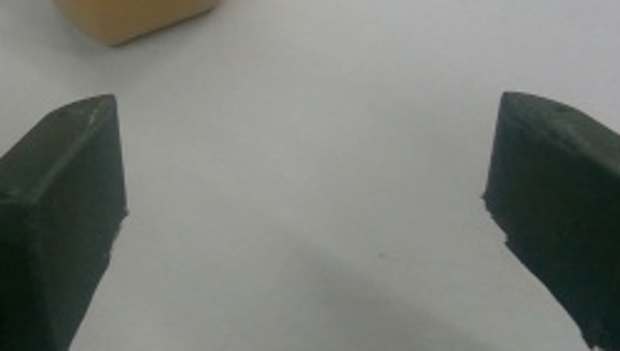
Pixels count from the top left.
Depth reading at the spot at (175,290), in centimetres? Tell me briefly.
The spot at (175,290) has a depth from the camera of 14.5 centimeters.
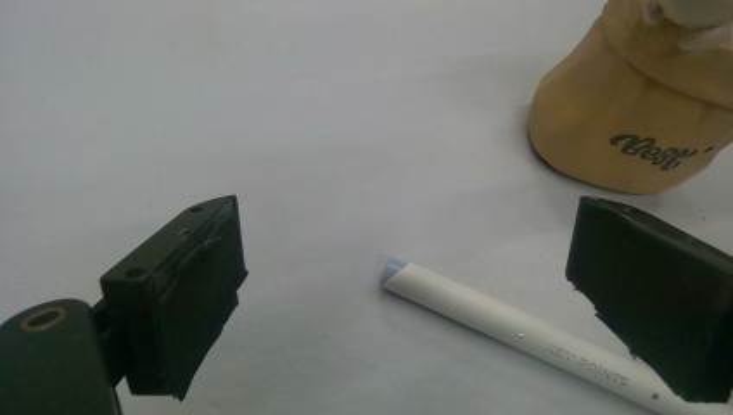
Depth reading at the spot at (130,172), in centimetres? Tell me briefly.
The spot at (130,172) has a depth from the camera of 15.4 centimeters.
